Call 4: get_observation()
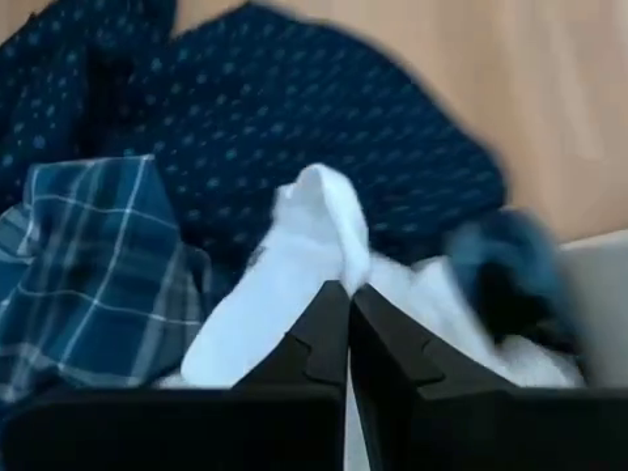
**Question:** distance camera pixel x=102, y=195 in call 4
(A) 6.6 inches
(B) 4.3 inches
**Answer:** (A)

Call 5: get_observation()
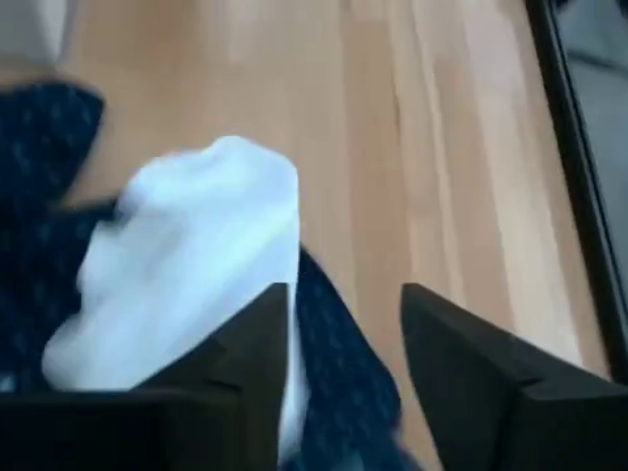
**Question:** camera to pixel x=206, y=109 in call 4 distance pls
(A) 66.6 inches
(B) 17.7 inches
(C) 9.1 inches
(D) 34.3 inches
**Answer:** (C)

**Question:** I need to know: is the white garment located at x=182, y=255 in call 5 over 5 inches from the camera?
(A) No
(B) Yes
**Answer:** (B)

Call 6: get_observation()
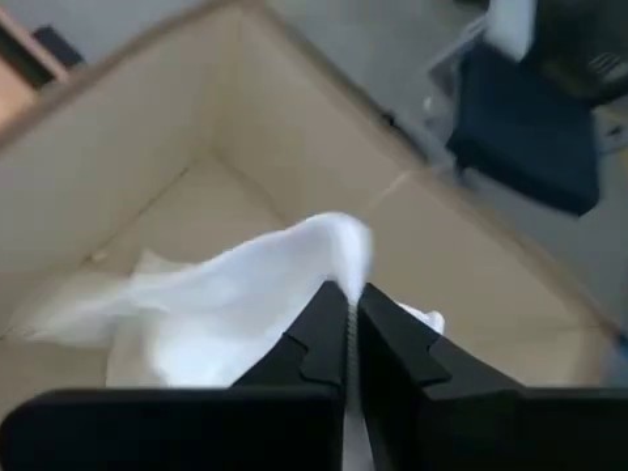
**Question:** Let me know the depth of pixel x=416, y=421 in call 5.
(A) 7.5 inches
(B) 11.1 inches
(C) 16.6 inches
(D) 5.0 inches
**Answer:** (B)

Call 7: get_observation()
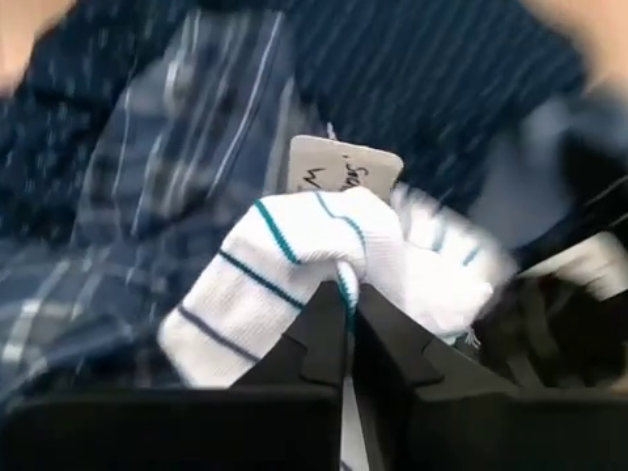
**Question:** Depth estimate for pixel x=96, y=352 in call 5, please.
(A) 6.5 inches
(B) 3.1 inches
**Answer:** (A)

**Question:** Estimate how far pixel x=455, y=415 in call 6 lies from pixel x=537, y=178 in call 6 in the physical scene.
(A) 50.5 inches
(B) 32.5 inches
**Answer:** (A)

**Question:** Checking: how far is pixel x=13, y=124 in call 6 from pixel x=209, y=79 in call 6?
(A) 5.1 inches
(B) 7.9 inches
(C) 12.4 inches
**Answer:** (A)

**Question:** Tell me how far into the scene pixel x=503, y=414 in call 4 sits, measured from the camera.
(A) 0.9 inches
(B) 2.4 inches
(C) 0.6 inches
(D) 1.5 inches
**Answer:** (D)

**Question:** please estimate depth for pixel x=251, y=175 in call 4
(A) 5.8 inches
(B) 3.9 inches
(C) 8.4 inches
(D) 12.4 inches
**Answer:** (C)

